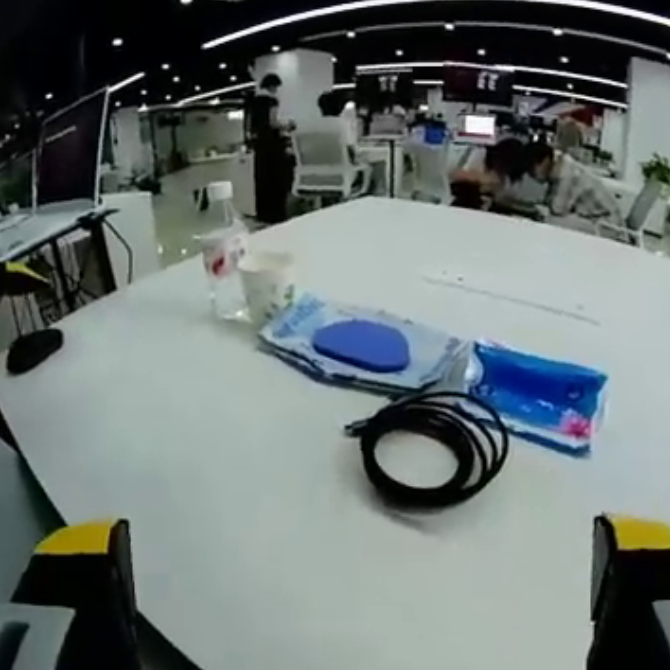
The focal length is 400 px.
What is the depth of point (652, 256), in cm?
83.9
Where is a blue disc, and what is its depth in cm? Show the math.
Pixel: (366, 345)
Edge pixels: (315, 334), (410, 353)
Apparent size = sqrt((410 - 315)^2 + (353 - 334)^2) = 97 px
Physical size: about 10.7 cm
Depth = focal length * physical size / apparent size = 400 * 10.7 / 97 = 44.1 cm
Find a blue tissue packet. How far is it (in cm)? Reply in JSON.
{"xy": [547, 402], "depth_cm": 33.9}
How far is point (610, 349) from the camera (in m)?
0.441
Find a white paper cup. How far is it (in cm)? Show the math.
Pixel: (265, 273)
Edge pixels: (244, 290), (293, 286)
Apparent size = sqrt((293 - 244)^2 + (290 - 286)^2) = 49 px
Physical size: about 5.9 cm
Depth = focal length * physical size / apparent size = 400 * 5.9 / 49 = 48.2 cm
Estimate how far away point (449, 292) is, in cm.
58.2
